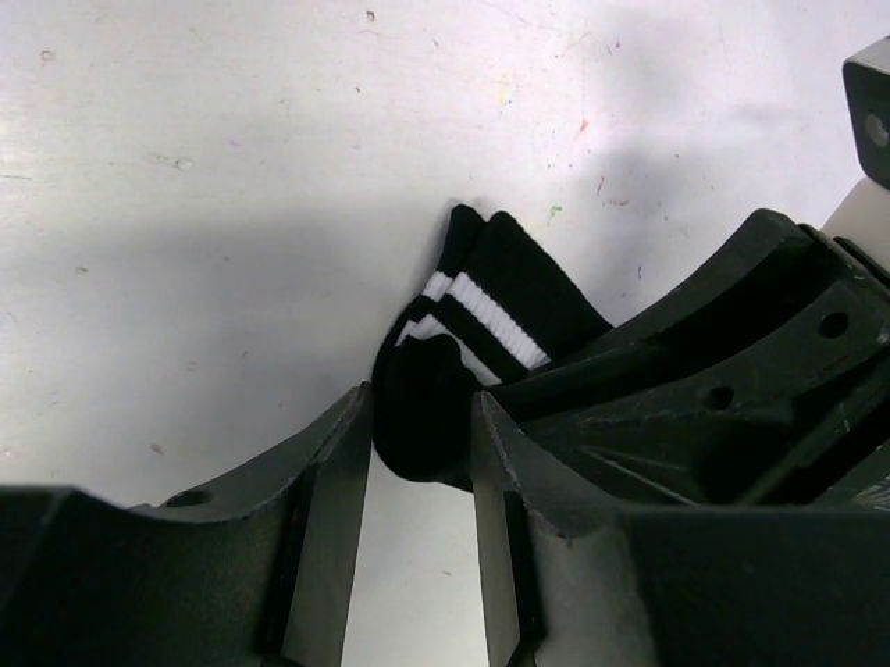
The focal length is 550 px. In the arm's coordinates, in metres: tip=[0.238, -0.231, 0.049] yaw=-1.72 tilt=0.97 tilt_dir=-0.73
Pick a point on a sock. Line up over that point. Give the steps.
Sock: at (511, 313)
Going straight down, the gripper lands at: (349, 377)
Gap right in the picture ≈ 0.054 m
Gap up in the picture ≈ 0.021 m
Picture right, in the arm's axes = (cos(yaw), sin(yaw)) = (cos(-1.72), sin(-1.72)) = (-0.149, -0.989)
Picture up, in the arm's axes = (-sin(yaw), cos(yaw)) = (0.989, -0.149)
Move = gap right × picture right + gap up × picture up = 0.054 × (-0.149, -0.989) + 0.021 × (0.989, -0.149) = (0.013, -0.057) m
Goal = tip + move = (0.238, -0.231) + (0.013, -0.057) = (0.251, -0.288) m
Distance to move = √(0.013² + (-0.057)²) = 0.058 m
Already lined up (within 0.02 m)? 0.058 ≥ 0.02, so no
